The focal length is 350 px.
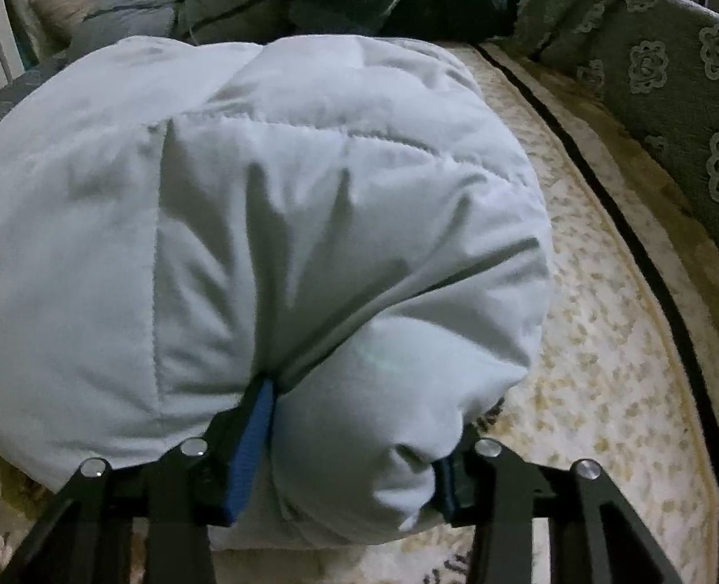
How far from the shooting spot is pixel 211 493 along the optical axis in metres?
0.060

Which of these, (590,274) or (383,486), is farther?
(590,274)

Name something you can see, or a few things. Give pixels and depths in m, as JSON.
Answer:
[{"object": "bed", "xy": [608, 294], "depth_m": 0.189}]

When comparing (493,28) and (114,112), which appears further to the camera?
(493,28)

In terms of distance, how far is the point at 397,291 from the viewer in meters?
0.094

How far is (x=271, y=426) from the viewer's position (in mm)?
97

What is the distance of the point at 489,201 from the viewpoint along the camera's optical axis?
0.098 metres

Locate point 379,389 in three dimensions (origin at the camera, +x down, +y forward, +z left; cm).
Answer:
(2.2, 8.0, -0.5)

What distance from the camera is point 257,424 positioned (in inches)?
3.43

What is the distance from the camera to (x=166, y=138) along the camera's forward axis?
0.299ft

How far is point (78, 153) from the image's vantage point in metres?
0.087

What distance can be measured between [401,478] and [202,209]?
3.46 inches

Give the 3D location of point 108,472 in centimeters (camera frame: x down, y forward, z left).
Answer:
(4.3, 6.0, 5.8)

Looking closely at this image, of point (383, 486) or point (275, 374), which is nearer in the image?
point (383, 486)

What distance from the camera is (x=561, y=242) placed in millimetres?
223

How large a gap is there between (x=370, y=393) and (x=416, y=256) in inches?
1.51

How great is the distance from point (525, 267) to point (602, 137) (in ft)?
1.095

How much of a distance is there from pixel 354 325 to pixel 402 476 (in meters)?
0.042
